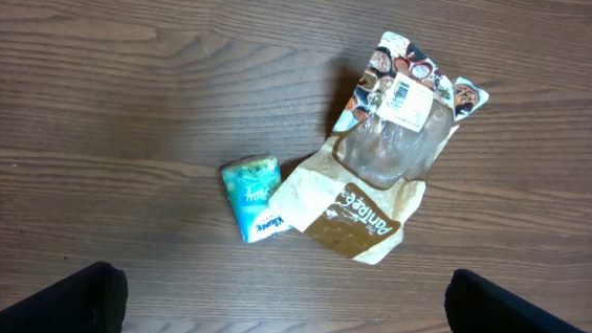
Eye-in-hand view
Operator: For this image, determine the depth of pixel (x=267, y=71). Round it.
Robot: 33 cm
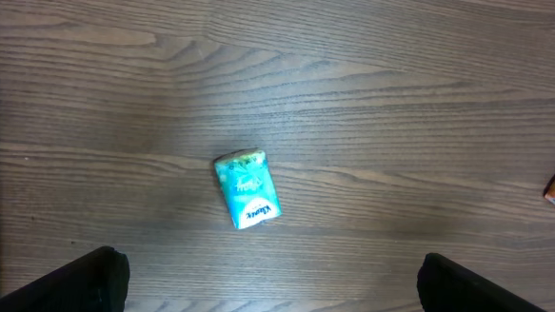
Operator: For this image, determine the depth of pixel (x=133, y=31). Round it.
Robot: 30 cm
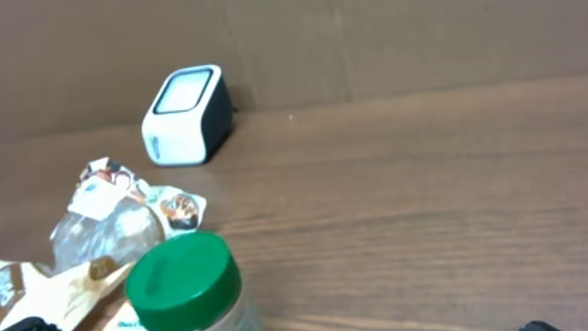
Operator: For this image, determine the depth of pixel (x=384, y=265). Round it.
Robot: 35 cm
